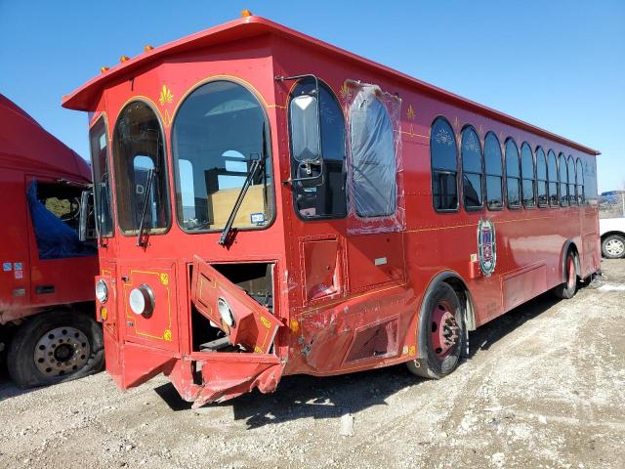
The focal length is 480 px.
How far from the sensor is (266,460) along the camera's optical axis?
328 centimetres

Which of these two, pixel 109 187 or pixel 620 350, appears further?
pixel 620 350

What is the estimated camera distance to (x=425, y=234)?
4.61 meters

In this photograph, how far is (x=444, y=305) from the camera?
4.91 metres

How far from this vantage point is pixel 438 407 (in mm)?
4047

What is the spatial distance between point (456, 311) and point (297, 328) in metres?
2.40

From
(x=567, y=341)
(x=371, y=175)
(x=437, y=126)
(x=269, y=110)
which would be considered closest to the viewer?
(x=269, y=110)

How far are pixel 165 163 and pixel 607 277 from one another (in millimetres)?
11314

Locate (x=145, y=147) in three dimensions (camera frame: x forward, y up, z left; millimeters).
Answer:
(3822, 695, 1323)

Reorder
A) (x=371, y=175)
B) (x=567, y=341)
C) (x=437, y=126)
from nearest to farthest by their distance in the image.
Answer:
(x=371, y=175) → (x=437, y=126) → (x=567, y=341)

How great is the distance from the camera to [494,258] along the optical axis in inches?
230

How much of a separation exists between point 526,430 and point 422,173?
2381 millimetres

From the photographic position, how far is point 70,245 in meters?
5.70

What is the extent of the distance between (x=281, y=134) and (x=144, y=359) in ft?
6.84

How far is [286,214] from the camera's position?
10.6ft

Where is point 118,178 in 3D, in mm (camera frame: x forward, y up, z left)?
(4074, 476, 1642)

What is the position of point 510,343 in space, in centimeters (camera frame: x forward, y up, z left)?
(601, -136, -247)

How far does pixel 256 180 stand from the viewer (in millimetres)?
3287

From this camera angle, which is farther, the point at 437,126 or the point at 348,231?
the point at 437,126

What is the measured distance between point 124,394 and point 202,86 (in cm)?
317

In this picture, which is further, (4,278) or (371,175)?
(4,278)

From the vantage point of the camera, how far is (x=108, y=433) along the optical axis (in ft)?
12.7

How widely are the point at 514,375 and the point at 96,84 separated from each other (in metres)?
4.71
